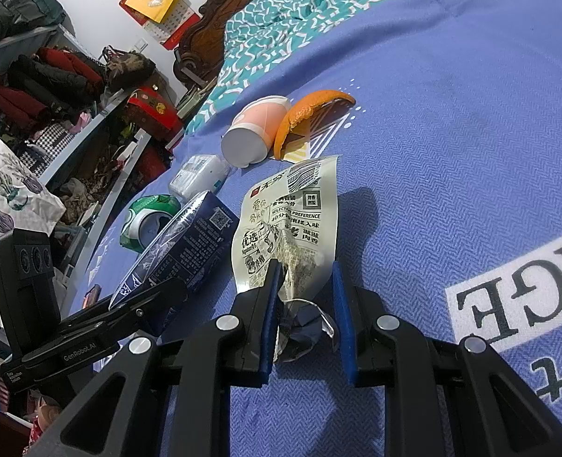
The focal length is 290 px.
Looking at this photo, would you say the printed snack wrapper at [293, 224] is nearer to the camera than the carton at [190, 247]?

Yes.

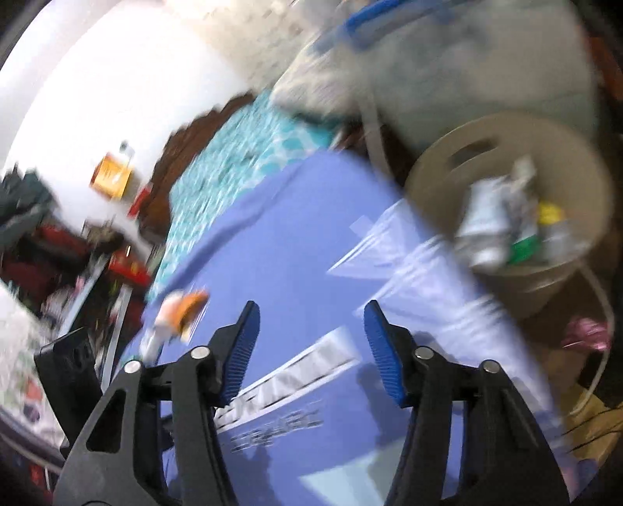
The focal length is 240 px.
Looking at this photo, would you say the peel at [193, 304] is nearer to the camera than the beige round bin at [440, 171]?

No.

